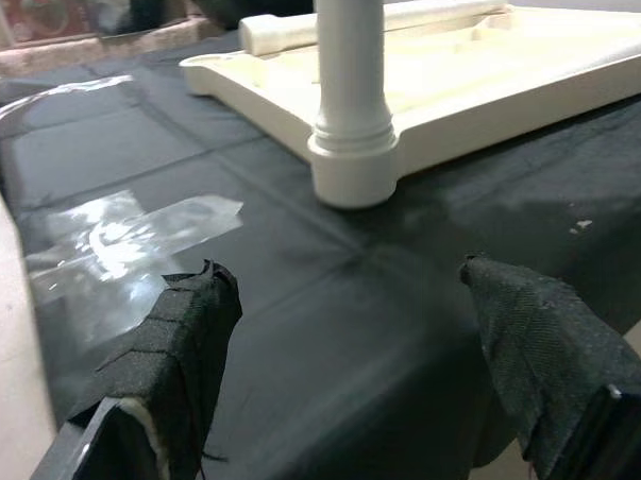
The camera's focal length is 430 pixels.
How far does the socket near (x=352, y=166) lie from the point of view of this shot, in m?
Answer:
About 0.213 m from the camera.
Tell me the distance between the camera and pixel (x=258, y=219). (Unit: m)
Answer:
Roughly 0.231 m.
Pixel (x=570, y=153) and pixel (x=242, y=107): how much farther off is the second one, in m?
Answer:
Pixel (x=242, y=107) is 0.109 m farther back.
What's the straight distance from the socket near (x=352, y=166) over to pixel (x=258, y=219), in m?
Answer:
About 0.058 m, straight-line.
